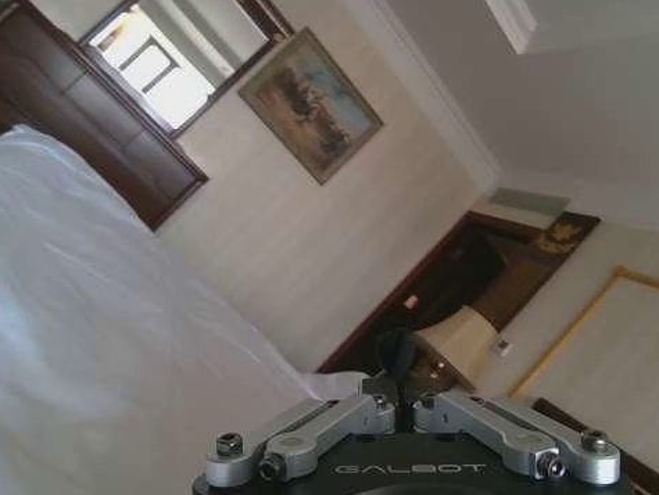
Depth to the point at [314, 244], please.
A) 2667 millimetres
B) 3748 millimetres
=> B) 3748 millimetres
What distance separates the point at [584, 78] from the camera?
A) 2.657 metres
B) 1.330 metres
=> A) 2.657 metres
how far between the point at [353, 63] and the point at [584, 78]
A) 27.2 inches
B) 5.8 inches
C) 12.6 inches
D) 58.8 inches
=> D) 58.8 inches
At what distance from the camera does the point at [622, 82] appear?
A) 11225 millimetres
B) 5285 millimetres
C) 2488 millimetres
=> C) 2488 millimetres
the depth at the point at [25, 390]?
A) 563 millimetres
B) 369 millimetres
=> B) 369 millimetres
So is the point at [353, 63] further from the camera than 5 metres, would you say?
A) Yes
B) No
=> B) No
